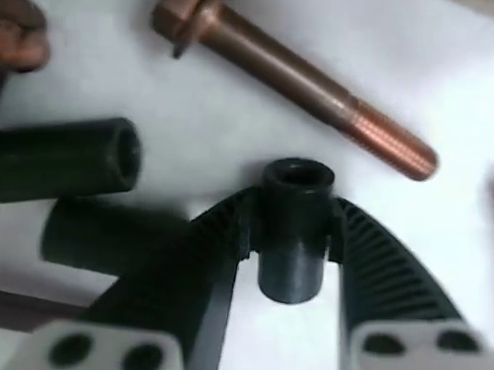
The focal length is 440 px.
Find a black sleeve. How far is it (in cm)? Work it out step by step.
Location: (293, 248)
Endpoints: (295, 158), (295, 303)
Size in pixels = 303 − 158 = 145 px
Physical size ≈ 4.1 cm
Depth = focal length × physical size ÷ size in pixels = 440 × 4.1 ÷ 145 = 12.4 cm
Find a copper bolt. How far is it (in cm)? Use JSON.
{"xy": [285, 73], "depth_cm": 10.3}
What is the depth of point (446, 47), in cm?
11.0
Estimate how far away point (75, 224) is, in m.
0.12
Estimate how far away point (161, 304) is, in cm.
8.6
